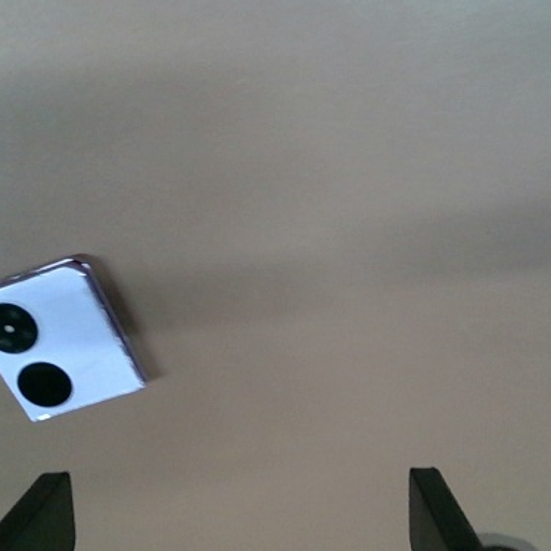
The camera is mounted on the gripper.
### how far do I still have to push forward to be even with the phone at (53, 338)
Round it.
0.15 meters.

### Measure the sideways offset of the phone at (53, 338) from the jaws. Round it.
0.11 meters to the left.

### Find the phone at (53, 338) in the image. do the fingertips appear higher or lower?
Lower.

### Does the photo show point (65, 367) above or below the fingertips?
Above.

